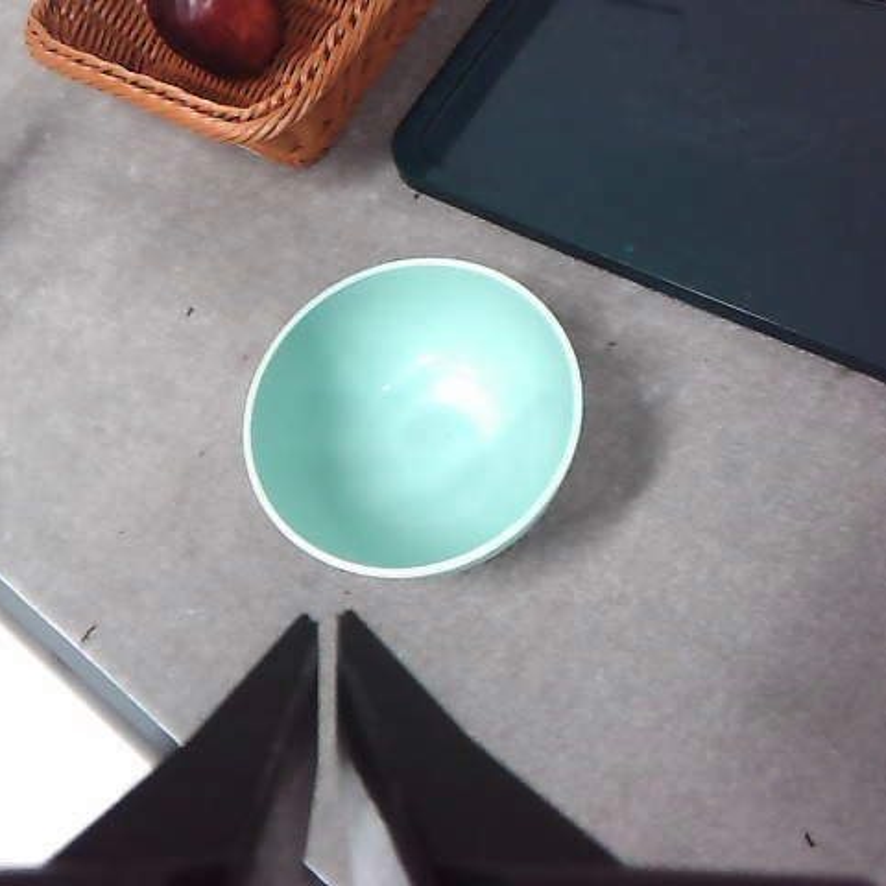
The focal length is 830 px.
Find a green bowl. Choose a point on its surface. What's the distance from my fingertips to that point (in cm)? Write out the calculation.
Where the fingertips would meet: pixel (329, 640), depth: about 12.3 cm
Green bowl: pixel (414, 416), depth: about 34.5 cm
Ahead = object depth - fingertip depth = 34.5 - 12.3 = 22.2 cm
Right of the fingertips: about 3.7 cm
Down from the fingertips: about -4.0 cm
Total distance = sqrt(ahead^2 + right^2 + down^2) = sqrt(22.2^2 + 3.7^2 + (-4.0)^2) = 22.9 cm
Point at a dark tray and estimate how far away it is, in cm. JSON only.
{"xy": [678, 148], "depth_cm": 34.9}
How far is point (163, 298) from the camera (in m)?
0.420
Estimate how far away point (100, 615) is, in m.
0.364
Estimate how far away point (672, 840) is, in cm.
26.4
